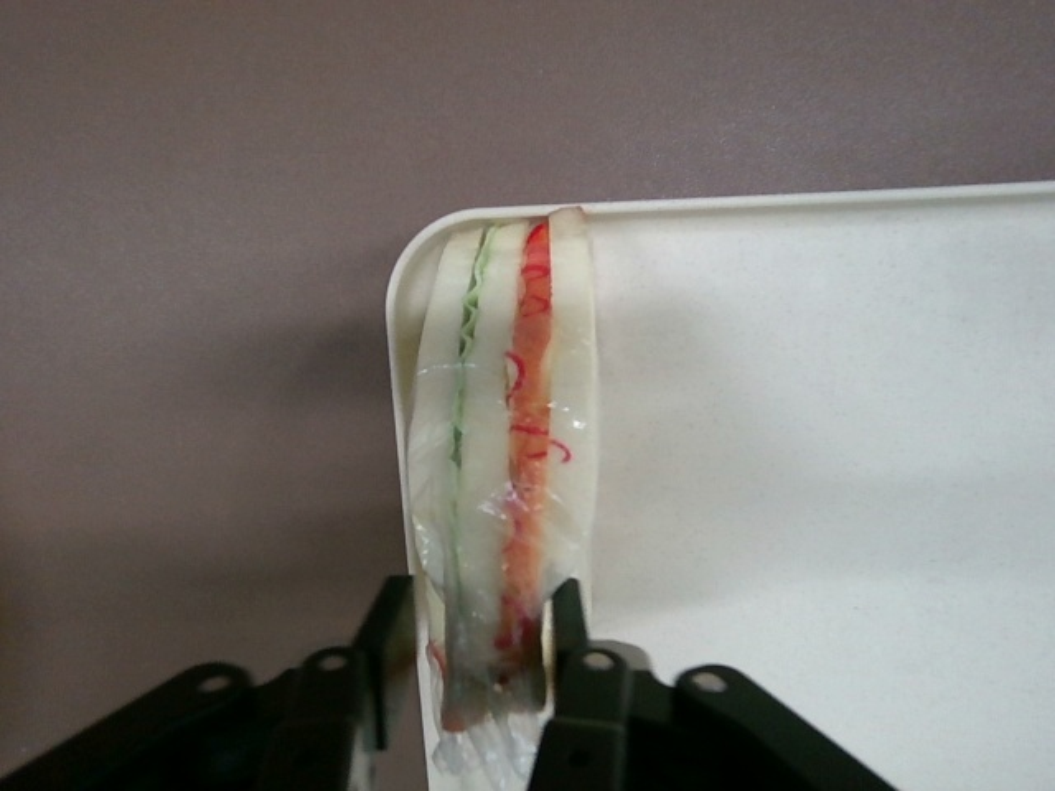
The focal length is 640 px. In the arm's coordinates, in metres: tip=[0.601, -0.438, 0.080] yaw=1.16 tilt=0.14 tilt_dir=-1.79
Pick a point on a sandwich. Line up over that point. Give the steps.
Sandwich: pixel (503, 429)
Where the gripper would land: (484, 608)
Offset right in the picture ~ 0.005 m
Offset up in the picture ~ 0.047 m
Picture right, in the arm's axes = (cos(yaw), sin(yaw)) = (cos(1.16), sin(1.16)) = (0.399, 0.917)
Picture up, in the arm's axes = (-sin(yaw), cos(yaw)) = (-0.917, 0.399)
Move = offset right * picture right + offset up * picture up = 0.005 * (0.399, 0.917) + 0.047 * (-0.917, 0.399) = (-0.041, 0.023) m
Target = tip + move = (0.601, -0.438) + (-0.041, 0.023) = (0.560, -0.415) m
Distance to move = sqrt((-0.041)**2 + 0.023**2) = 0.047 m
Lined up before the move (within 0.02 m)? 0.047 >= 0.02, so no
